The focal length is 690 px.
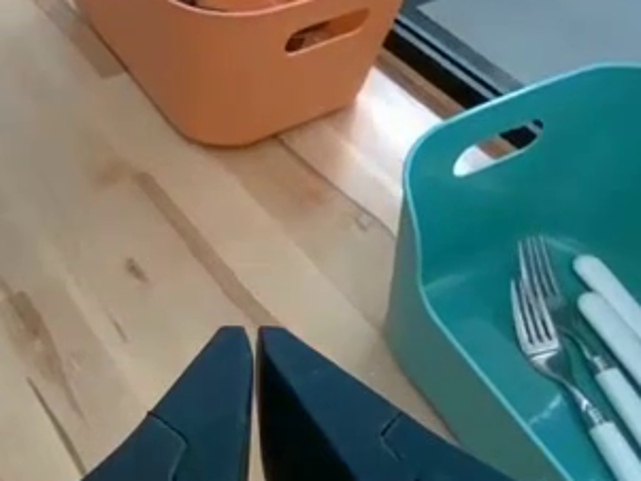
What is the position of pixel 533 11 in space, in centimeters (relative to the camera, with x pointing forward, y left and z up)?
(224.1, -62.8, 69.3)

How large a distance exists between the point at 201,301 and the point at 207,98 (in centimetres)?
12.6

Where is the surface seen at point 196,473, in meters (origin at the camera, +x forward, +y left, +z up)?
(0.062, 0.011, -0.021)

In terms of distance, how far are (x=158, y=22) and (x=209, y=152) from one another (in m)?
0.102

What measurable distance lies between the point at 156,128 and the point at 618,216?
29.2 centimetres

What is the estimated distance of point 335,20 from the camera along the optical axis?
17.50 inches

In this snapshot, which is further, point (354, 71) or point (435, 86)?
point (435, 86)

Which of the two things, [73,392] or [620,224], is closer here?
[73,392]

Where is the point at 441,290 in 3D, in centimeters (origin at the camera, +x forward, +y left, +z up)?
(41.8, -6.7, -2.9)

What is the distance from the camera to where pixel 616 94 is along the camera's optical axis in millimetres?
387

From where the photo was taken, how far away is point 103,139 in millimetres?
461

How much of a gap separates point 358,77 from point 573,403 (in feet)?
0.799

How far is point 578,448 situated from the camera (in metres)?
0.372

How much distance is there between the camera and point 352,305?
40.8 cm

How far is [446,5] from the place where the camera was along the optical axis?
221.0cm

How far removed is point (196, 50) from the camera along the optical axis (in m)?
0.389

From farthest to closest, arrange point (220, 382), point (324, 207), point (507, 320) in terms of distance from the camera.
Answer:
point (324, 207) > point (507, 320) > point (220, 382)

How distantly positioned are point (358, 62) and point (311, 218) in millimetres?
111

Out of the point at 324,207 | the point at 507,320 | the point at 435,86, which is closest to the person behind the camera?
the point at 507,320

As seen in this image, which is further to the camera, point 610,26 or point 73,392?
point 610,26

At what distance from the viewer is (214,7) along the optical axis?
0.576 metres

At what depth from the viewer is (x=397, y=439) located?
0.073 m

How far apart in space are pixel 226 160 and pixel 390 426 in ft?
1.326
